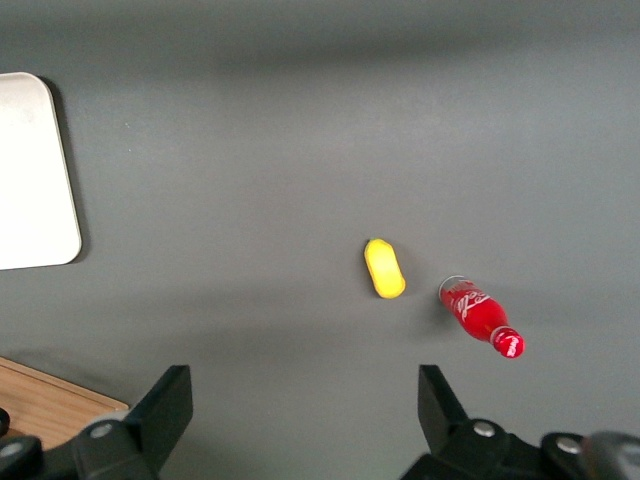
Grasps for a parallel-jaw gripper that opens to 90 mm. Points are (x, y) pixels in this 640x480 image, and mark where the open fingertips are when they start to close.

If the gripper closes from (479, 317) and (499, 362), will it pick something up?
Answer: Yes

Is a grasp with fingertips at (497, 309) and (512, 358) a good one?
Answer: Yes

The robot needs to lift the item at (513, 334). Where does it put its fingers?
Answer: [[478, 342], [521, 331]]

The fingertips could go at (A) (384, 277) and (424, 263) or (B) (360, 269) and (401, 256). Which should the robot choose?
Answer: B

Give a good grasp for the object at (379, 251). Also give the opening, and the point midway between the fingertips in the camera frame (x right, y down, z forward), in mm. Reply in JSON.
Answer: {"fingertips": [[362, 274], [403, 260]], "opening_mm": 61, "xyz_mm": [82, 38, 542]}

